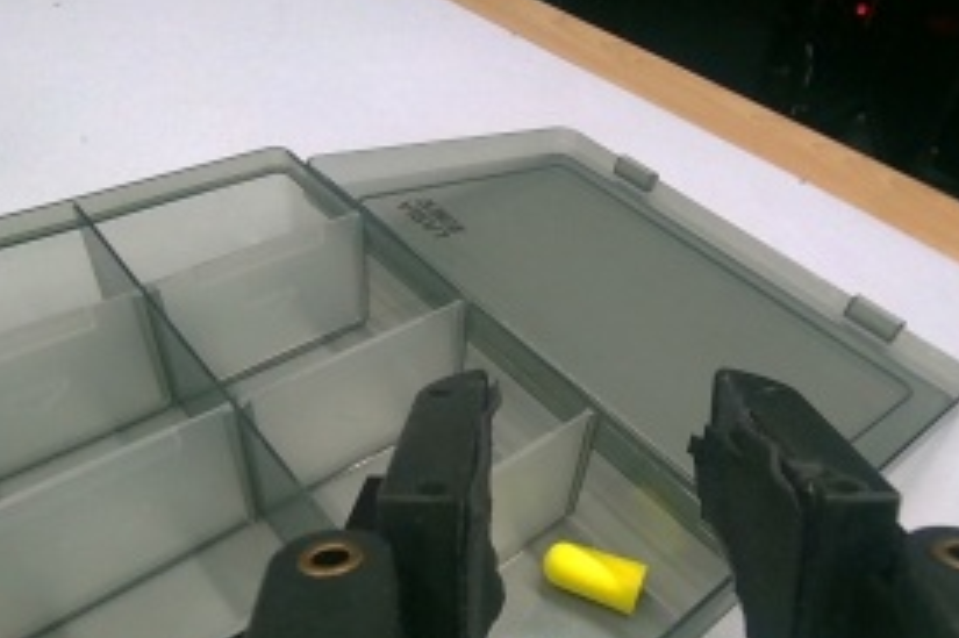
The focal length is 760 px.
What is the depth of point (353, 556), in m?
0.068
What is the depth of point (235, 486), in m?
0.178
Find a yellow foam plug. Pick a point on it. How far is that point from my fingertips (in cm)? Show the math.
Where the fingertips would meet: pixel (595, 428), depth ≈ 11.2 cm
Yellow foam plug: pixel (601, 576), depth ≈ 17.8 cm
Forward = object depth - fingertip depth = 17.8 - 11.2 = 6.6 cm
Right of the fingertips ≈ 0.7 cm
Down from the fingertips ≈ 3.9 cm
Straight-line distance = sqrt(forward^2 + right^2 + down^2) = sqrt(6.6^2 + 0.7^2 + 3.9^2) = 7.7 cm
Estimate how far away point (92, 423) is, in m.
0.200
